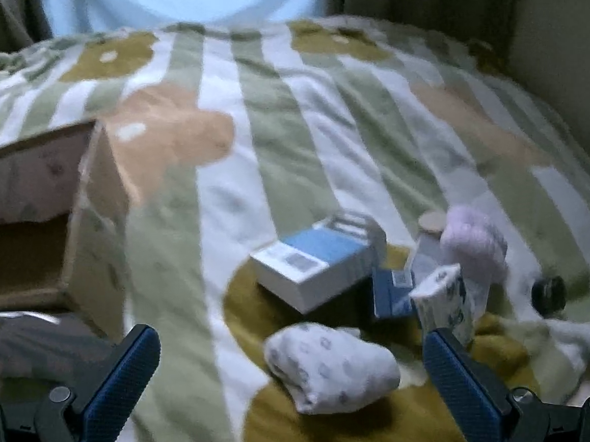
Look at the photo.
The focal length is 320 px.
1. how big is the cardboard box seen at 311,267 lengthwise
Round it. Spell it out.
ten centimetres
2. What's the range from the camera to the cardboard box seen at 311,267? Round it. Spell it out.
twenty-one centimetres
